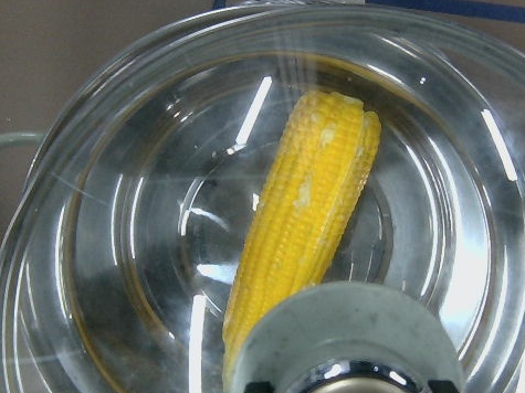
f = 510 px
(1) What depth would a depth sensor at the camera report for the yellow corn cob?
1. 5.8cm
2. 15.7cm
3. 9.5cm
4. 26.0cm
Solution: 4. 26.0cm
